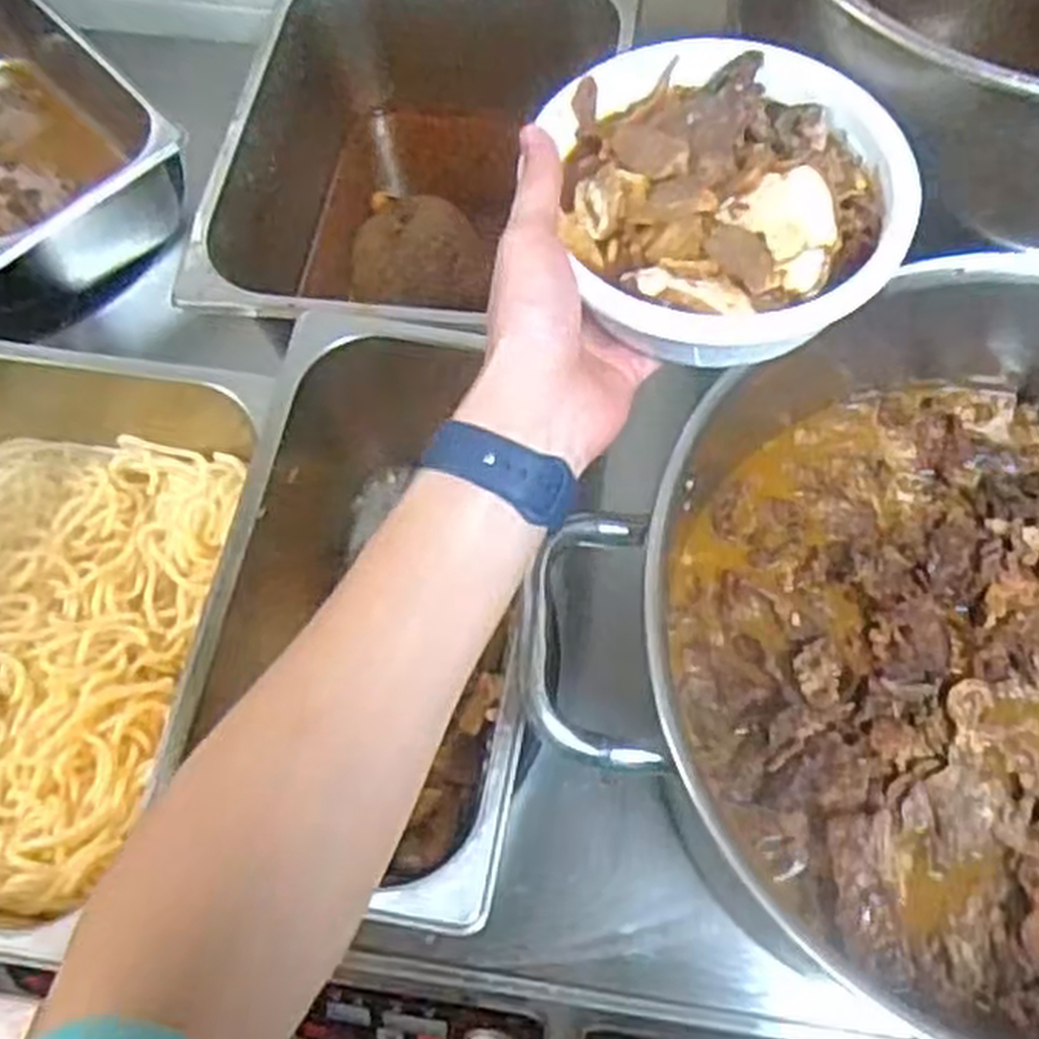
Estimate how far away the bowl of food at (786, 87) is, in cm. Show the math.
Endpoints: (559, 159), (917, 161)
Physical size ≈ 16.5 cm
Size in pixels = √((917 - 559)² + (161 - 159)²) = 358 px
Focal length ≈ 1040 px
Depth = focal length × physical size / size in pixels = 1040 × 16.5 / 358 = 47.9 cm
